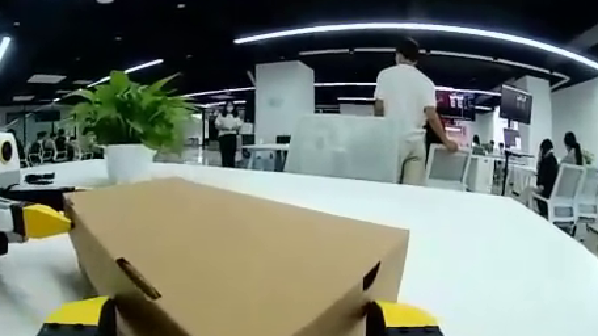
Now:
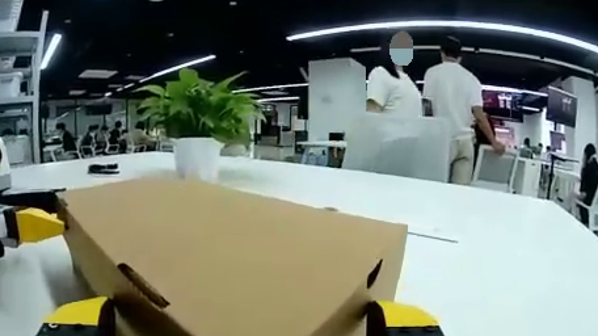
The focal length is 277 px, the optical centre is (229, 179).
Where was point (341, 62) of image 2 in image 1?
[289, 65]
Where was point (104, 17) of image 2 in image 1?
[53, 20]
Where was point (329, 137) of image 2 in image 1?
[277, 140]
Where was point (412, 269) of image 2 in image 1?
hidden
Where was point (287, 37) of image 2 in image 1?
[235, 40]
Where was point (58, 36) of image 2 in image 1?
[7, 39]
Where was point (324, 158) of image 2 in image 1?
[271, 161]
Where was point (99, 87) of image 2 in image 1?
[47, 92]
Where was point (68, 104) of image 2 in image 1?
[17, 110]
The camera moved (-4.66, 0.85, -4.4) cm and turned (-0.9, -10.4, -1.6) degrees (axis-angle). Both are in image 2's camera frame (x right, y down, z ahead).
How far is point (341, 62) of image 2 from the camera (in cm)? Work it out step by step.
In image 1: (289, 65)
Lens distortion: too large to triangulate
Estimated depth ≈ 488.5 cm
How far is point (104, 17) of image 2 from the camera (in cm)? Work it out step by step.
In image 1: (53, 20)
Lens distortion: too large to triangulate
Estimated depth ≈ 319.7 cm
